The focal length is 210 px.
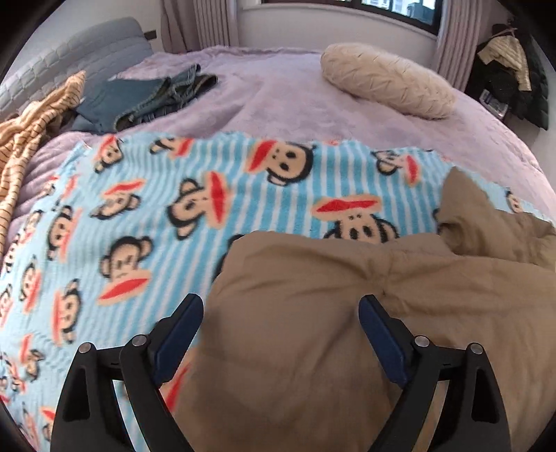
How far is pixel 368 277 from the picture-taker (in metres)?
0.12

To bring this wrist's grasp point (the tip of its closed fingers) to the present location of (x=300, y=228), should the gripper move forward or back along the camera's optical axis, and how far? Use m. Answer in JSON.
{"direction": "forward", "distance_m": 0.063}

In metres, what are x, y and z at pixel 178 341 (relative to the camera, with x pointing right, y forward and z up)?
(-0.043, 0.077, -0.044)

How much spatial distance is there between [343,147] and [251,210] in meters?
0.14

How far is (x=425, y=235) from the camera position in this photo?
5.61 inches

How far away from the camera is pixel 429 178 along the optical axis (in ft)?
0.70

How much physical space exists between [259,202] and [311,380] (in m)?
0.16

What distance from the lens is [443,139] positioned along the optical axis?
297 millimetres

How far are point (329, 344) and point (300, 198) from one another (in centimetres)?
14.4

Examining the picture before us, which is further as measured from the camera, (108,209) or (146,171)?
(146,171)

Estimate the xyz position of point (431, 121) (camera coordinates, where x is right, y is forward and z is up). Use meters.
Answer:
(0.339, 0.340, 0.260)

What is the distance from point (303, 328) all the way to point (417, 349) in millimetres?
59

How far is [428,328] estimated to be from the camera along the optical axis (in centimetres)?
9.6

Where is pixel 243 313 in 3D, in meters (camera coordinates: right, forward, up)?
(-0.020, 0.110, -0.041)

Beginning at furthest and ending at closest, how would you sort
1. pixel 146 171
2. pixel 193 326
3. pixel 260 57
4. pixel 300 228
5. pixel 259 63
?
1. pixel 260 57
2. pixel 259 63
3. pixel 146 171
4. pixel 300 228
5. pixel 193 326

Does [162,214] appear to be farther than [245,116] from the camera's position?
No

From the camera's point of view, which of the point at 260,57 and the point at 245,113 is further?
the point at 260,57

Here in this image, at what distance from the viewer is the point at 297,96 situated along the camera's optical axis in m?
0.37

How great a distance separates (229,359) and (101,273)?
0.19 metres

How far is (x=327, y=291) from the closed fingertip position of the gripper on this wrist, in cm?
3.0

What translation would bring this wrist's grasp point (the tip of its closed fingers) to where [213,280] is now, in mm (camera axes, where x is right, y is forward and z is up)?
(-56, 41, -1)

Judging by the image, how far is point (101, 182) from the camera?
0.738 feet

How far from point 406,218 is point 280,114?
0.870ft

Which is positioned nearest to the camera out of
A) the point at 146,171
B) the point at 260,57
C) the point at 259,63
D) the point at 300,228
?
the point at 300,228

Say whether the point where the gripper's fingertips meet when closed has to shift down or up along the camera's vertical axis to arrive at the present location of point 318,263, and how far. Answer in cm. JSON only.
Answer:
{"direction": "up", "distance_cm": 2.0}

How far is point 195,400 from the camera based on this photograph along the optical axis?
0.288 ft

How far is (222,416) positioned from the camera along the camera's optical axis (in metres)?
0.08
